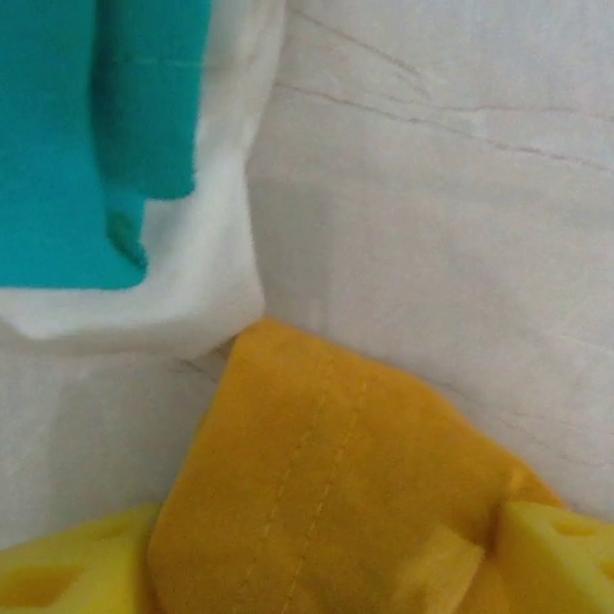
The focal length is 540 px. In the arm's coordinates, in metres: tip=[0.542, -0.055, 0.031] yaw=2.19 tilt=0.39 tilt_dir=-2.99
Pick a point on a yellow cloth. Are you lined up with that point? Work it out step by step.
Yellow cloth: pixel (328, 520)
Where the gripper would land: (338, 530)
Offset right in the image ≈ -0.003 m
Offset up in the image ≈ 0.006 m
Image right, in the arm's axes = (cos(yaw), sin(yaw)) = (cos(2.19), sin(2.19)) = (-0.580, 0.814)
Image up, in the arm's axes = (-sin(yaw), cos(yaw)) = (-0.814, -0.580)
Move = offset right × image right + offset up × image up = -0.003 × (-0.580, 0.814) + 0.006 × (-0.814, -0.580) = (-0.003, -0.006) m
New position = tip + move = (0.542, -0.055) + (-0.003, -0.006) = (0.539, -0.061) m
Distance to move = √((-0.003)² + (-0.006)²) = 0.007 m
Lined up (within 0.02 m)? 0.007 < 0.02, so yes
